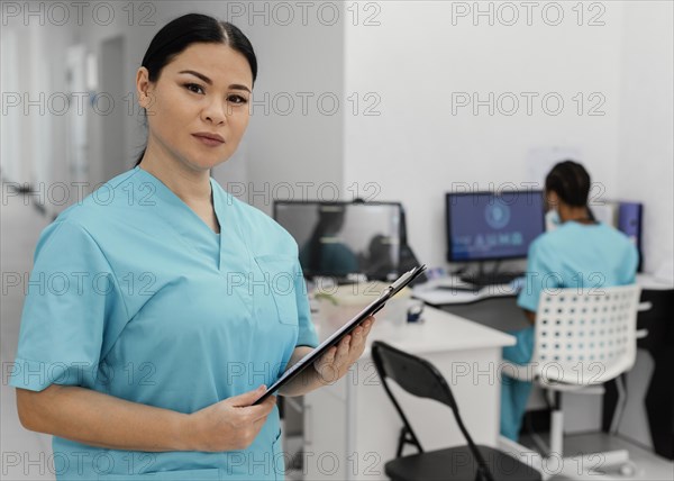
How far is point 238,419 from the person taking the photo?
3.78 ft

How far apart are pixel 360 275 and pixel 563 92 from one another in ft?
5.41

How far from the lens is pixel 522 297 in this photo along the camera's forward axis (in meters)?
3.53

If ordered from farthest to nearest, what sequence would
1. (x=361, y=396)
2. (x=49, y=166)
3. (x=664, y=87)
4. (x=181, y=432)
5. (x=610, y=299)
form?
(x=49, y=166) → (x=664, y=87) → (x=610, y=299) → (x=361, y=396) → (x=181, y=432)

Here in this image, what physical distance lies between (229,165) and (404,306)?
1.51 metres

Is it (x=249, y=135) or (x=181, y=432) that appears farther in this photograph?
(x=249, y=135)

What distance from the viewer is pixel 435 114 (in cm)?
410

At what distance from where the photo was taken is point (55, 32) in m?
9.27

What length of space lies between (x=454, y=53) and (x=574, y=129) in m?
0.84

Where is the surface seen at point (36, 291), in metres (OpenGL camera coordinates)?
(-0.43, -0.07, -1.16)

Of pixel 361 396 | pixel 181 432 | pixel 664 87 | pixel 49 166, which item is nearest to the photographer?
pixel 181 432

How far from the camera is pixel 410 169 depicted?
4094mm

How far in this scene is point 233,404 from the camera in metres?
1.18

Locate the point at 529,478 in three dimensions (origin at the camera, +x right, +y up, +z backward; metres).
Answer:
(0.57, -0.70, -2.40)

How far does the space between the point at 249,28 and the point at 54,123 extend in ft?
20.4

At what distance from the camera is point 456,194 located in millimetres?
4043

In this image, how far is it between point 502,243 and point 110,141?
4.62 meters

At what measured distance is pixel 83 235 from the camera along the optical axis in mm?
1155

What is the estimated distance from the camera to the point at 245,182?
4223mm

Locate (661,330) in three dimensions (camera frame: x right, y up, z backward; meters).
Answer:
(1.52, -0.42, -3.80)

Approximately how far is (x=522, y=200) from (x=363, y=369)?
1.75m

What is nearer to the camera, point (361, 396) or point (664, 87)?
point (361, 396)
